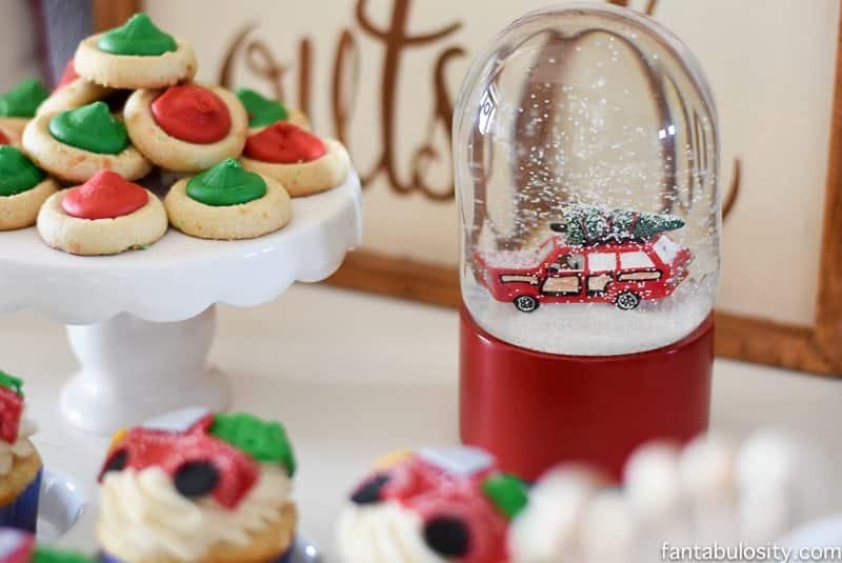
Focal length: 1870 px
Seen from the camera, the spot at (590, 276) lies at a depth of 28 inches.
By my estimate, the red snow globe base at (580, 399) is 27 inches from the camera.
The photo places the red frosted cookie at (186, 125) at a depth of 28 inches.
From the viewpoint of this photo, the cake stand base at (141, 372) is 29 inches away.
